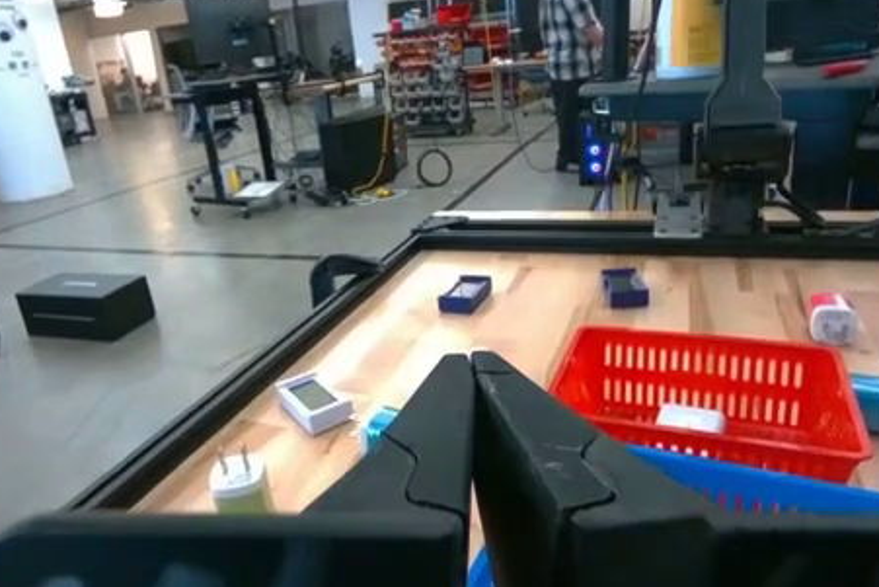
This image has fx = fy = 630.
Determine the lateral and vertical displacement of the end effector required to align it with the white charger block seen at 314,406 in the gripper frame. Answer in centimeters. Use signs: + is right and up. [-8.2, -19.4]
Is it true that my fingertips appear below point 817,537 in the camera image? no
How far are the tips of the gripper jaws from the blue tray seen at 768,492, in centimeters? 23.4
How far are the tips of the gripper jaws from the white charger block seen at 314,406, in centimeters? 36.4
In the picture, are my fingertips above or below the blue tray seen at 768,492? above
